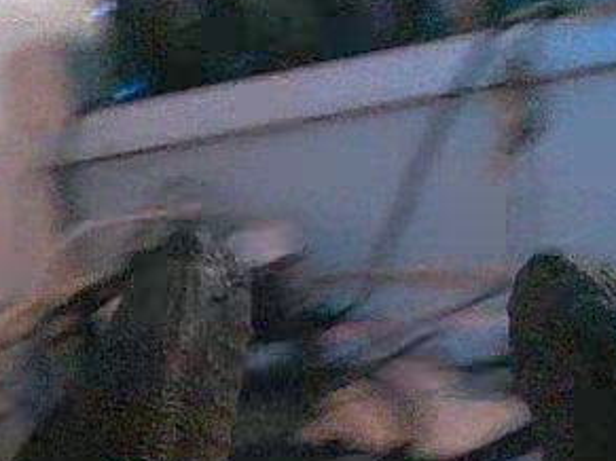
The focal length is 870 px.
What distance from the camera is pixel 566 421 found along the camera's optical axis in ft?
0.282

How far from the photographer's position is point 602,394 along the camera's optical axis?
0.077m

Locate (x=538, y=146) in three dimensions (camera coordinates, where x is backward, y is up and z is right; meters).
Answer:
(-0.587, 0.058, 0.159)

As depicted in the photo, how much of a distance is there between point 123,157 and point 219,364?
63.8 centimetres

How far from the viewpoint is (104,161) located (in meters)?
0.713

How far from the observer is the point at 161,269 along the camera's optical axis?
0.090 m

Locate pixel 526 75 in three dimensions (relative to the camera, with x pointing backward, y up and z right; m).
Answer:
(-0.571, 0.105, 0.147)

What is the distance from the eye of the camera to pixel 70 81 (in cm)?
81.3

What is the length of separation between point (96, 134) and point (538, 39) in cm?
38.5

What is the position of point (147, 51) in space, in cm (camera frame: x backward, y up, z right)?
(-74.6, 15.7, -14.1)

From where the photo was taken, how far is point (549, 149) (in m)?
0.585

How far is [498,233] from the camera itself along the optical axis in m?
0.606

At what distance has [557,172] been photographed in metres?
0.586

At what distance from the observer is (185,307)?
8.2 centimetres

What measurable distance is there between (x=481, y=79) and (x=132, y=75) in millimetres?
322
